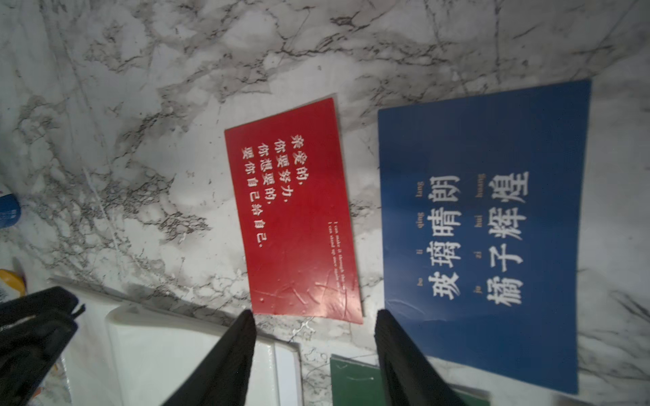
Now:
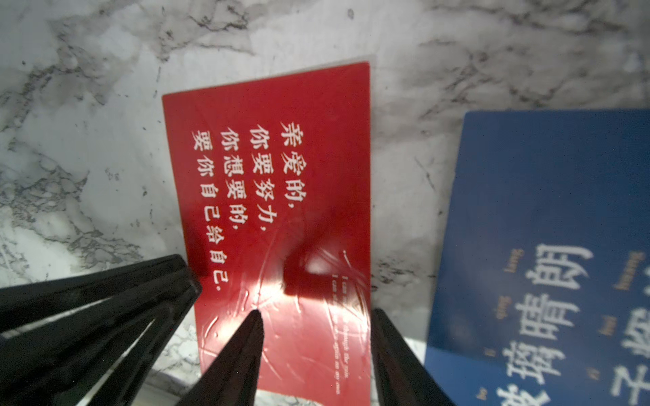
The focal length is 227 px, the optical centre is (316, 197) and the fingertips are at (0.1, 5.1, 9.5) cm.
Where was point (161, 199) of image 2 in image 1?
[220, 185]
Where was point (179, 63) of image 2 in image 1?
[231, 103]
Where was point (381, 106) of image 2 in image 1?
[340, 112]
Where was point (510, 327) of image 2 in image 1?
[427, 232]
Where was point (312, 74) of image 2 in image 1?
[305, 107]
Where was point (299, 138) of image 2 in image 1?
[301, 143]
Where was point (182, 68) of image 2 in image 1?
[232, 105]
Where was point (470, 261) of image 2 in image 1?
[397, 194]
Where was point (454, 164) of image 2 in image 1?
[380, 139]
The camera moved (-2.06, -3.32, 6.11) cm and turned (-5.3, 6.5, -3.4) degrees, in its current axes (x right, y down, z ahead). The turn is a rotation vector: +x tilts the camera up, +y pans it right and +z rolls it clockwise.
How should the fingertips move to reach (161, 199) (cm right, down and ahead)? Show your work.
In image 1: (220, 185)
Lens distortion: small
Corrected for the turn = (220, 185) rotated by (5.3, -6.5, 3.4) degrees = (188, 156)
Shift in y = 156 - 199 = -43 px
Pixels from centre = 156 - 197 = -41 px
Depth = (focal length * move down - pixels from centre * move ahead) / shift = (227 * (-3.32) - (-41) * 6.11) / (-43) = (-753.64 - (-250.51)) / (-43) = -503.13 / (-43) = 11.7 cm
Right of the camera = (x - centre x) * depth / focal length = (161 - 316) * 11.7 / 227 = -8.0 cm
Down from the camera = (y - centre y) * depth / focal length = (199 - 197) * 11.7 / 227 = 0.1 cm
From the fingertips = (right, down, depth) - fingertips = (-8.0, 0.1, 11.7) - (0.1, 5.1, 9.5) = (-8.1, -5.0, 2.2) cm
Is that point where the fingertips would close? no
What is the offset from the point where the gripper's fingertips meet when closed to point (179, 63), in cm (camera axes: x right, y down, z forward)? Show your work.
In image 1: (231, 103)
Lens distortion: small
Corrected for the turn = (231, 103) rotated by (5.3, -6.5, 3.4) degrees = (202, 65)
Shift in x = 202 - 179 = 23 px
Pixels from centre = 202 - 316 = -114 px
Depth = (focal length * move right - pixels from centre * move ahead) / shift = (227 * (-2.06) - (-114) * 6.11) / 23 = (-467.62 - (-696.54)) / 23 = 228.92 / 23 = 10.0 cm
Right of the camera ≈ -6.0 cm
Down from the camera ≈ -5.4 cm
From the fingertips = (right, down, depth) - fingertips = (-6.0, -5.4, 10.0) - (0.1, 5.1, 9.5) = (-6.1, -10.5, 0.5) cm
Is that point where the fingertips would close? no
